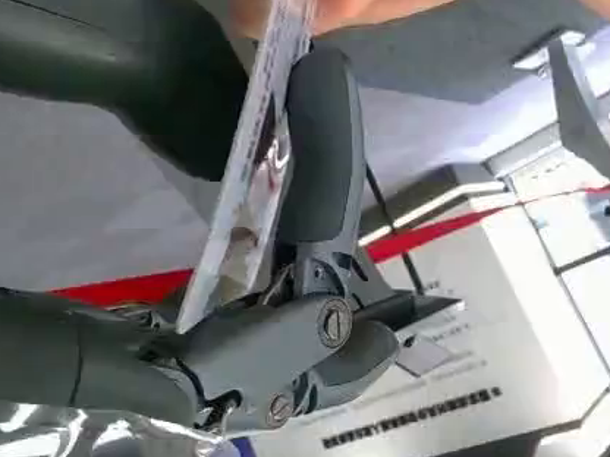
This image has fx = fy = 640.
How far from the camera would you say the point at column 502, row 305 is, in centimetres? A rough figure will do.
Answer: 463 centimetres
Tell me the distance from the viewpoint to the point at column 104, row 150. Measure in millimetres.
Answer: 2391 millimetres
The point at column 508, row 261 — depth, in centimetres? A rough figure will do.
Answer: 470 centimetres
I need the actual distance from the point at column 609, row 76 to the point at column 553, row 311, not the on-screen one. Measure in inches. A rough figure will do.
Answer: 67 inches
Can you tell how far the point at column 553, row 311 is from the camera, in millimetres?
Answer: 4760 millimetres
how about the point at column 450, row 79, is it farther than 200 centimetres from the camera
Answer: yes
